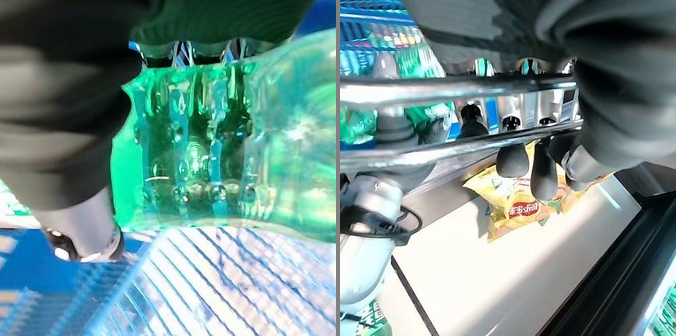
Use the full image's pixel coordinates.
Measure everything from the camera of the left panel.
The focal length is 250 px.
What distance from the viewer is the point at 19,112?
5.0cm

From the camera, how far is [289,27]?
0.080 m

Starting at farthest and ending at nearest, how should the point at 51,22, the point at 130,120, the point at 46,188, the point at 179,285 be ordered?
the point at 179,285, the point at 130,120, the point at 46,188, the point at 51,22

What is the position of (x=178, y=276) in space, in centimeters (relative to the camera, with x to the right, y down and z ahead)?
(1.3, 13.3, 30.5)

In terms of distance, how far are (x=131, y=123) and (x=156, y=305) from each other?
28.3cm

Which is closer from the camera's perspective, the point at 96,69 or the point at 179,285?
the point at 96,69

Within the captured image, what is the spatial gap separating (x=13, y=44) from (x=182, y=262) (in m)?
0.299

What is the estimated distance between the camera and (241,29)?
0.254 ft

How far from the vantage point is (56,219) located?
7.8cm

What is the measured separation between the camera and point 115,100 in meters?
0.062

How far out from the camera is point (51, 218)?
77 mm

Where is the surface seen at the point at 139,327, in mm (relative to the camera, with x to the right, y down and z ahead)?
(-36, 203, 313)

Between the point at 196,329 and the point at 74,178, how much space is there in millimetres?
288

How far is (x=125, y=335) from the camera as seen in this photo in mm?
318

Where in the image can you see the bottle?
(270, 151)

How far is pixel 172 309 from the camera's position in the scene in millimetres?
300

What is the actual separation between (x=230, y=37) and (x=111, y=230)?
81 mm

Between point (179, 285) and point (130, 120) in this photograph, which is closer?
point (130, 120)
